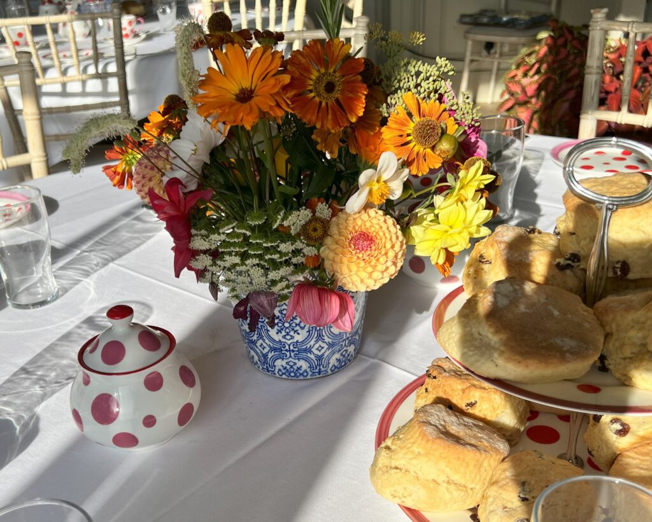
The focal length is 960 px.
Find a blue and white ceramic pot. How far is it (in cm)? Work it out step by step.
Position in the image: (303, 344)
Endpoints: (247, 352), (360, 335)
Span in the image = √((360 − 247)² + (352 − 335)²) = 114 px
Real span ≈ 9.7 cm
Distance from the camera = focal length × real span ÷ span in the image = 960 × 9.7 ÷ 114 = 81.7 cm
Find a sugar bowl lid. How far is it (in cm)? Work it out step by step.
Position in the image: (125, 344)
Endpoints: (83, 354), (167, 335)
Span in the image = √((167 − 83)² + (354 − 335)²) = 86 px
Real span ≈ 6.5 cm
Distance from the camera = focal length × real span ÷ span in the image = 960 × 6.5 ÷ 86 = 72.6 cm
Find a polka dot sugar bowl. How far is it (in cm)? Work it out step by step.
Position in the image: (133, 385)
Endpoints: (123, 304), (141, 449)
Span in the image = √((141 − 123)² + (449 − 304)²) = 146 px
Real span ≈ 11.0 cm
Distance from the camera = focal length × real span ÷ span in the image = 960 × 11.0 ÷ 146 = 72.3 cm
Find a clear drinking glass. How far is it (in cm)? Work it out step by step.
Position in the image: (505, 157)
Endpoints: (502, 115), (506, 219)
Span in the image = √((506 − 502)² + (219 − 115)²) = 104 px
Real span ≈ 11.3 cm
Distance from the camera = focal length × real span ÷ span in the image = 960 × 11.3 ÷ 104 = 104.3 cm
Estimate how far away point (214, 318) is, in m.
0.920
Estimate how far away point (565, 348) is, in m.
0.618
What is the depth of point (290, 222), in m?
0.708
